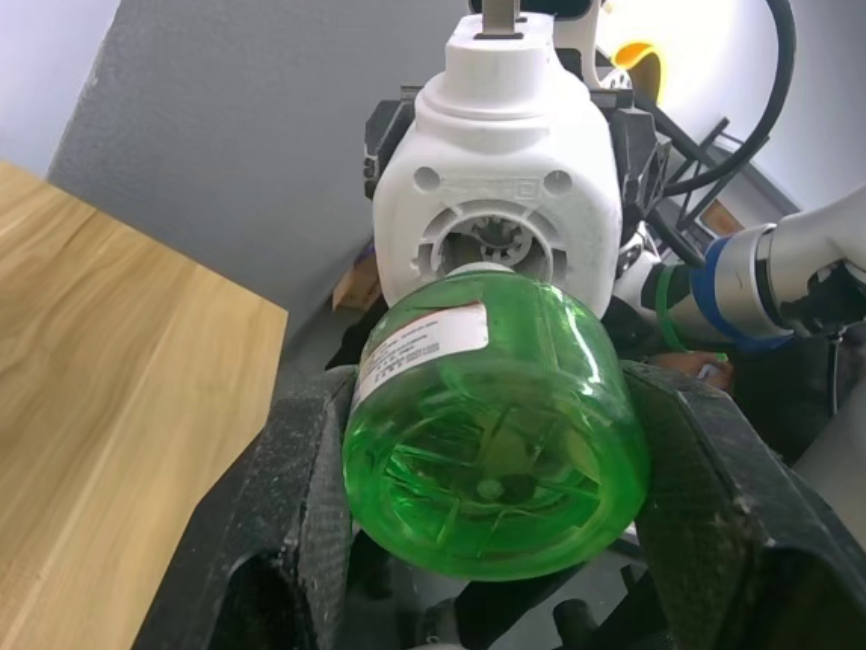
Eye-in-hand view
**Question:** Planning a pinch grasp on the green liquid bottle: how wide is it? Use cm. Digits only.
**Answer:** 4.0

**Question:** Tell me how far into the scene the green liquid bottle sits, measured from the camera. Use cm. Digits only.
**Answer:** 8.4

